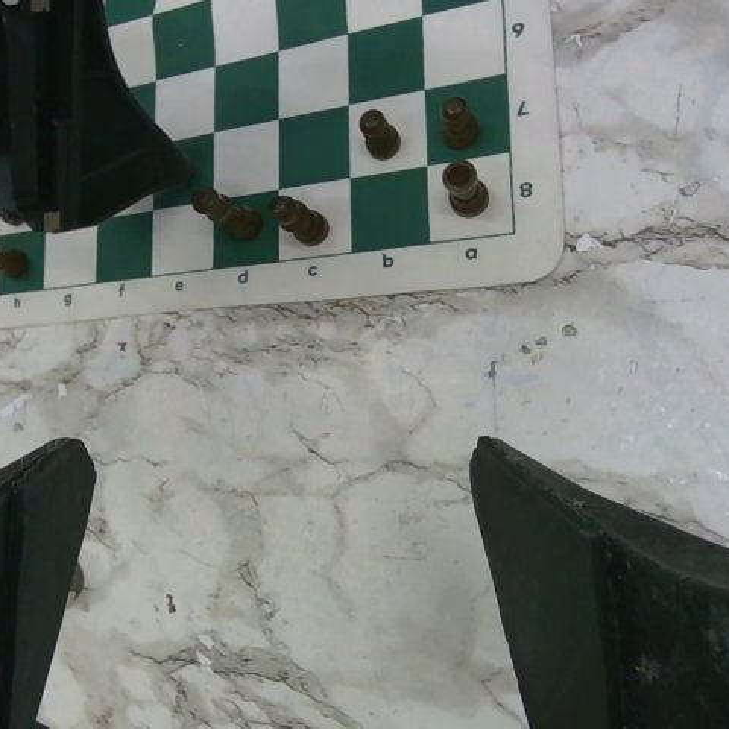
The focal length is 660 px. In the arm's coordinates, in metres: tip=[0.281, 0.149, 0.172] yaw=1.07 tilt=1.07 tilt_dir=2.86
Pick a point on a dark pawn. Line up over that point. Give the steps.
Dark pawn: pixel (299, 219)
Spot straight below the gripper: (421, 459)
Offset right in the picture ≈ -0.043 m
Offset up in the picture ≈ 0.106 m
Picture right, in the arm's axes = (cos(yaw), sin(yaw)) = (cos(1.07), sin(1.07)) = (0.480, 0.877)
Picture up, in the arm's axes = (-sin(yaw), cos(yaw)) = (-0.877, 0.480)
Move = offset right × picture right + offset up × picture up = -0.043 × (0.480, 0.877) + 0.106 × (-0.877, 0.480) = (-0.114, 0.013) m
New position = tip + move = (0.281, 0.149) + (-0.114, 0.013) = (0.167, 0.162) m
Distance to move = √((-0.114)² + 0.013²) = 0.115 m
Already lined up (within 0.02 m)? 0.115 ≥ 0.02, so no
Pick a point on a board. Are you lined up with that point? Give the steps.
Board: pixel (255, 75)
Spot straight below the gripper: (421, 459)
Offset right in the picture ≈ -0.075 m
Offset up in the picture ≈ 0.198 m
Picture right, in the arm's axes = (cos(yaw), sin(yaw)) = (cos(1.07), sin(1.07)) = (0.480, 0.877)
Picture up, in the arm's axes = (-sin(yaw), cos(yaw)) = (-0.877, 0.480)
Move = offset right × picture right + offset up × picture up = -0.075 × (0.480, 0.877) + 0.198 × (-0.877, 0.480) = (-0.210, 0.029) m
New position = tip + move = (0.281, 0.149) + (-0.210, 0.029) = (0.071, 0.178) m
Distance to move = √((-0.210)² + 0.029²) = 0.212 m
Lined up (within 0.02 m)? 0.212 ≥ 0.02, so no
